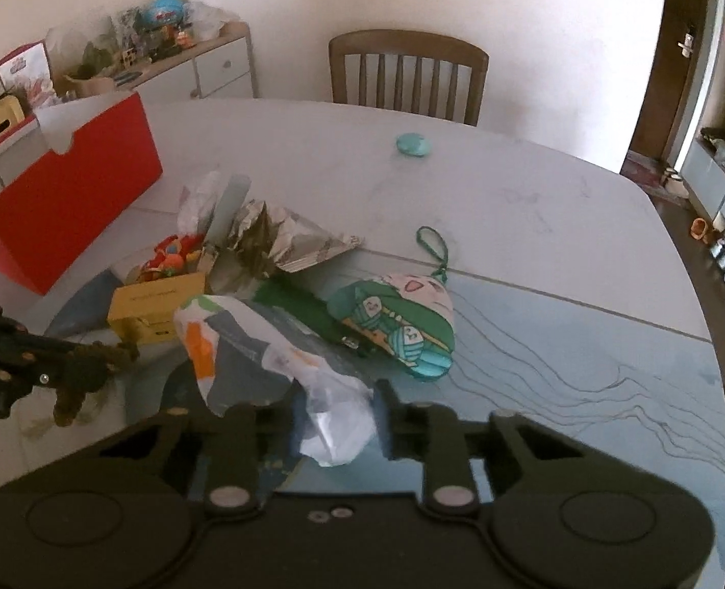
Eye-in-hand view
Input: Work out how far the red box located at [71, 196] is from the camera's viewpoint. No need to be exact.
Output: 264mm
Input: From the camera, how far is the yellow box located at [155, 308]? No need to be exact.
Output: 209mm
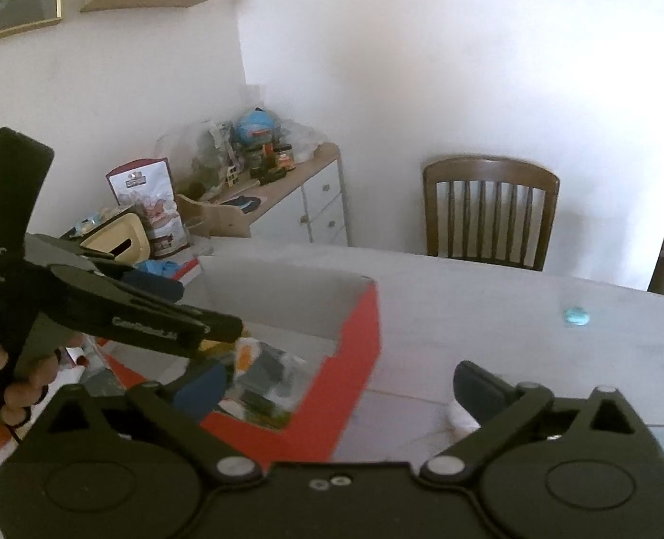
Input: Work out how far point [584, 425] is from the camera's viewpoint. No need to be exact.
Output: 59mm
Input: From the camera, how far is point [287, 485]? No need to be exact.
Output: 51mm
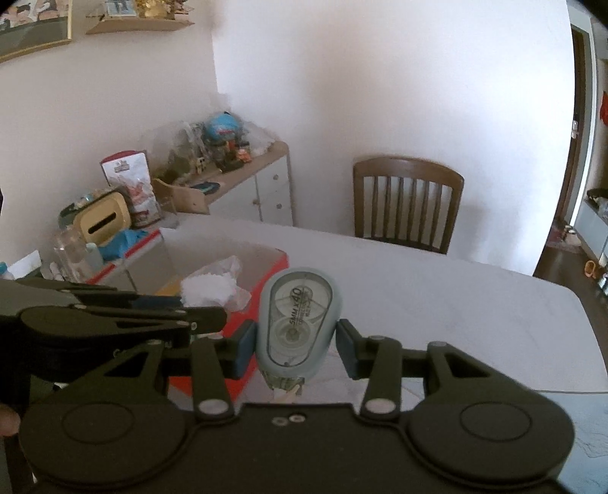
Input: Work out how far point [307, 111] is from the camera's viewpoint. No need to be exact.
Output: 1090mm
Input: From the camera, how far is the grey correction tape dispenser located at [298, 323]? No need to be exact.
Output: 138mm
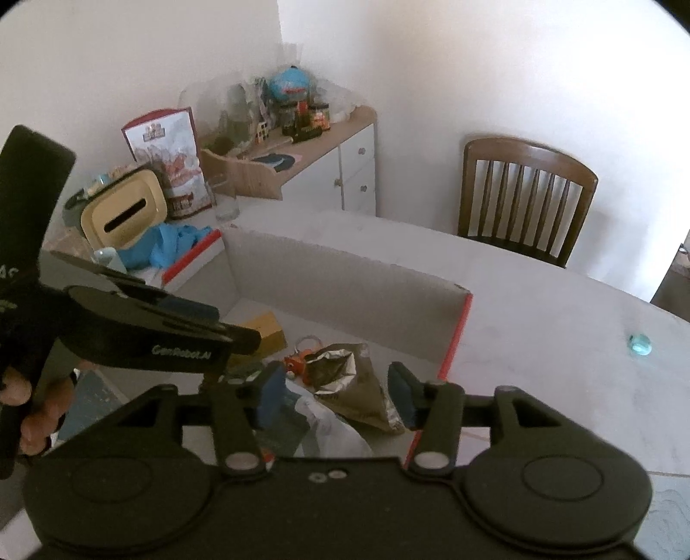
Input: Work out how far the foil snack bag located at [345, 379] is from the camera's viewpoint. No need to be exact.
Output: 246mm
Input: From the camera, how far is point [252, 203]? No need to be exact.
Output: 605mm
